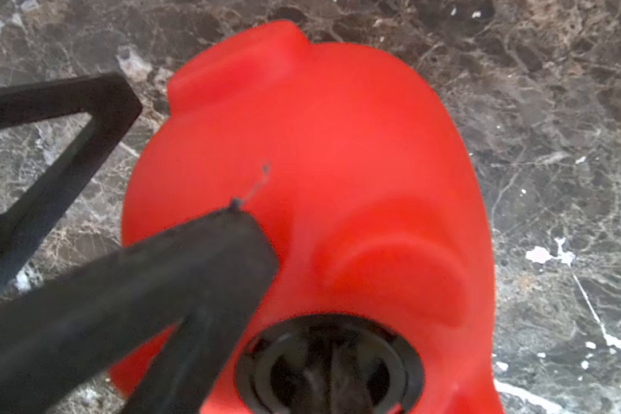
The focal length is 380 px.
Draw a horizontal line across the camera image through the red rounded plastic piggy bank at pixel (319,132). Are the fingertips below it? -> Yes.
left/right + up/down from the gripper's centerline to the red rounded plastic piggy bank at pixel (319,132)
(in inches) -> Translate 0.1 inches left and 2.2 inches up.
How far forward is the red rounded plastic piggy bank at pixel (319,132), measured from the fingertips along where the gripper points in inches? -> About 0.3 inches.
